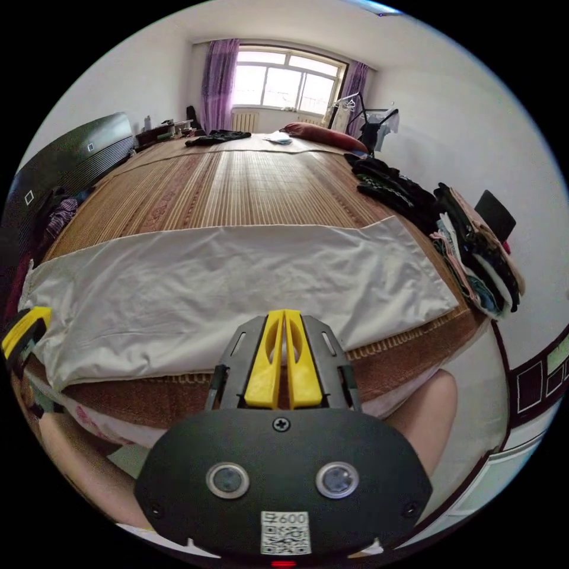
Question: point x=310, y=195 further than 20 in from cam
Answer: Yes

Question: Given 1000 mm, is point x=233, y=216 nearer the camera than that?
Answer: Yes

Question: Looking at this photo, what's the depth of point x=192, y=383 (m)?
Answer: Approximately 0.330 m

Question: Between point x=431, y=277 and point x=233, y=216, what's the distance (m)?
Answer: Approximately 0.894 m

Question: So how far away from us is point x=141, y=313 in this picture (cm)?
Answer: Approximately 37.4 cm

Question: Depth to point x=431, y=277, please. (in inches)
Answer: Approximately 21.0 in

